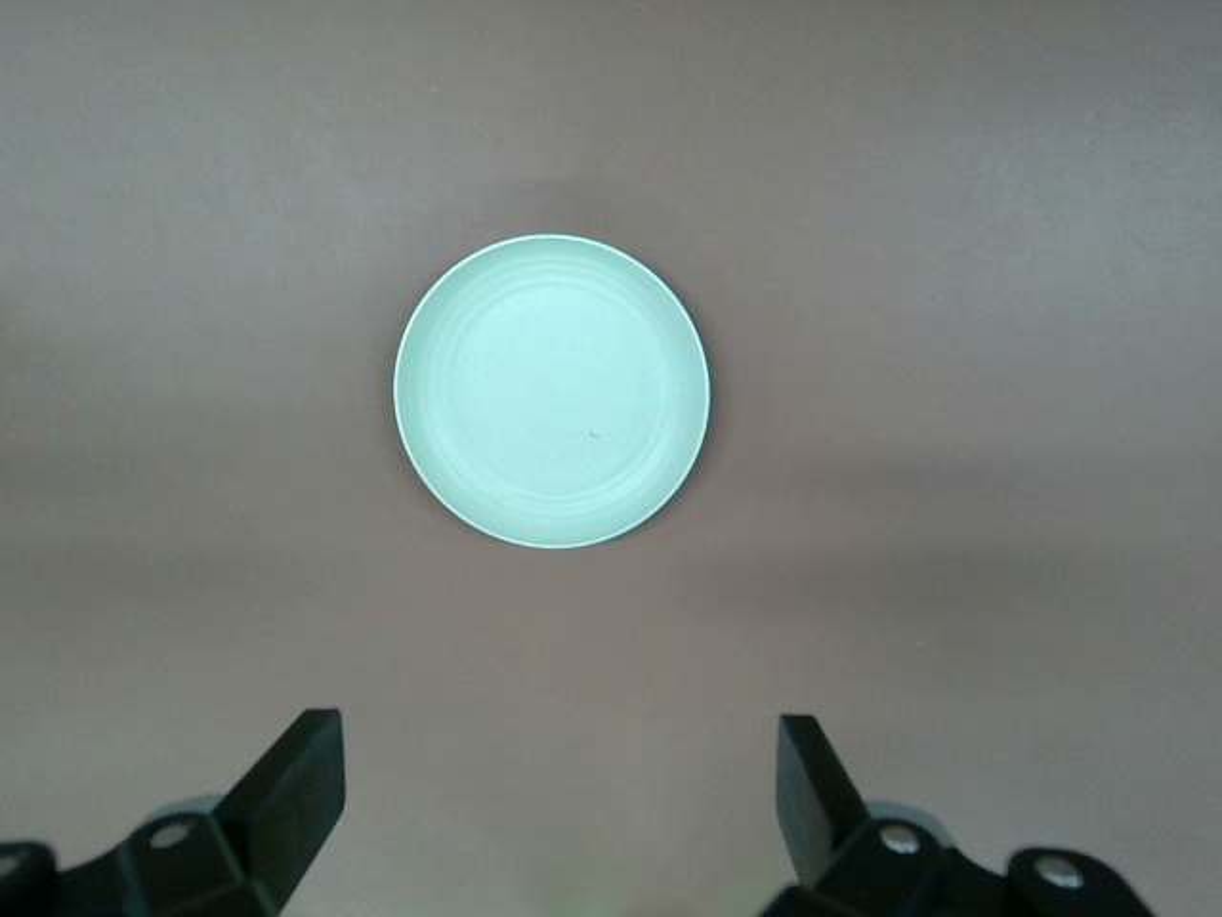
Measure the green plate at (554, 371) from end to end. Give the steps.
Physical span: about 22.8 cm
Edges: (394, 391), (709, 391)
Apparent span = 709 - 394 = 315 px
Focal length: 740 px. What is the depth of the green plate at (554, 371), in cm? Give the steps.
Distance from the camera = focal length * physical span / apparent span = 740 * 22.8 / 315 = 53.6 cm
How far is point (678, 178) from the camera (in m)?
0.518
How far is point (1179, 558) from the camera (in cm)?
57.8
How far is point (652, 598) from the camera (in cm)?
58.9
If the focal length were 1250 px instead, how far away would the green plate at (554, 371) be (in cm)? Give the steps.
Distance from the camera = focal length * physical span / apparent span = 1250 * 22.8 / 315 = 90.5 cm
